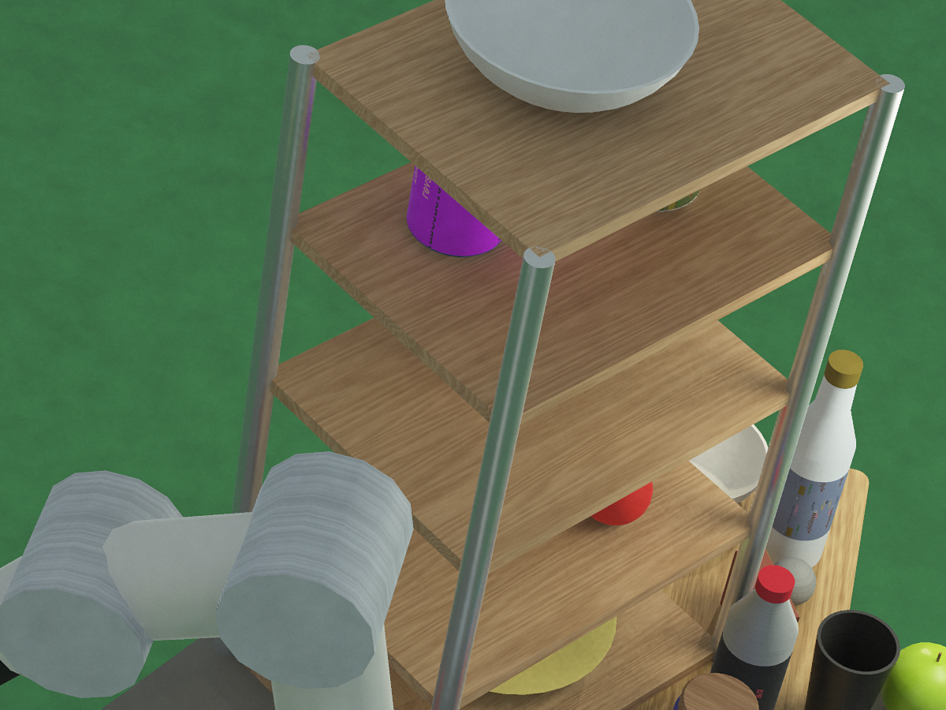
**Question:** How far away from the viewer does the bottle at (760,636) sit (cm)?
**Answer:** 254 centimetres.

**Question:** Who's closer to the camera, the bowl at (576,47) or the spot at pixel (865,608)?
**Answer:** The bowl at (576,47).

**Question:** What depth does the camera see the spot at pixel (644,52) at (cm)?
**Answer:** 224 centimetres.

